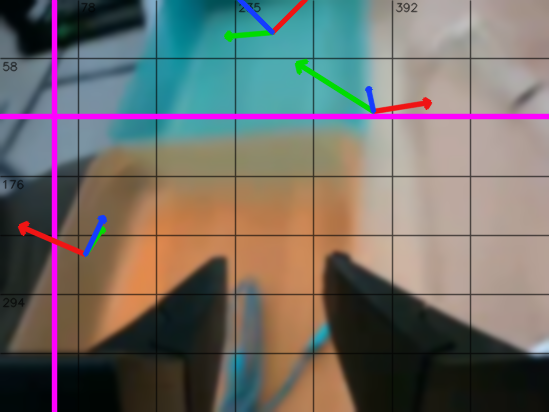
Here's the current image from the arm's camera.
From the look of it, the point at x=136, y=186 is 307 millimeters from the camera.
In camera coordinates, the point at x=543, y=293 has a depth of 218 millimeters.
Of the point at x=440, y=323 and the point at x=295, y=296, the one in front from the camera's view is the point at x=440, y=323.
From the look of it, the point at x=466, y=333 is 67 millimeters from the camera.
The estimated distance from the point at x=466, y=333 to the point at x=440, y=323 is 4 millimeters.
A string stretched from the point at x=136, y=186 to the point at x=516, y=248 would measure 259 millimeters.
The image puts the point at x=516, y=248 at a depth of 232 millimeters.
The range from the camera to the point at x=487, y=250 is 236 millimeters.
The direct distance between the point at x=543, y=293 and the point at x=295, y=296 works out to 131 millimeters.
